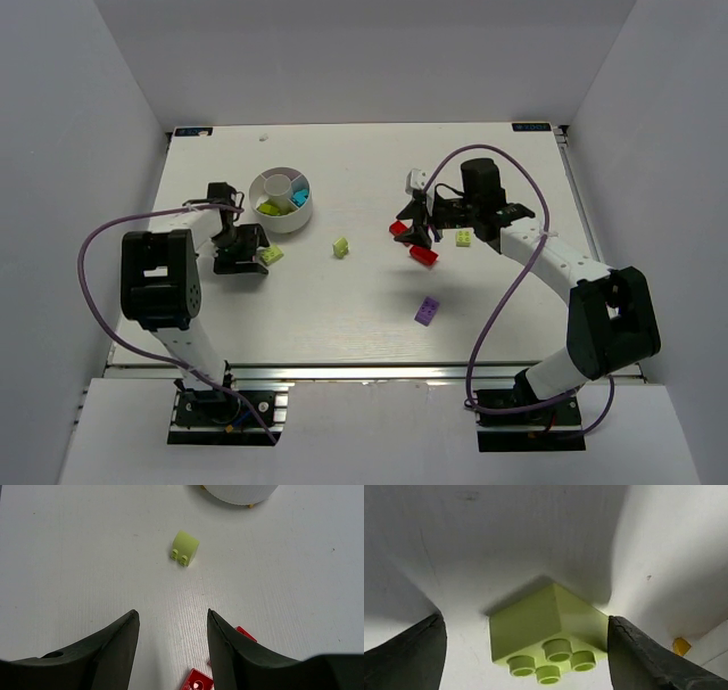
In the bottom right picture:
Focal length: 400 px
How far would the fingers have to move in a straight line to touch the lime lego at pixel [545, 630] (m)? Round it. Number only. 0.02
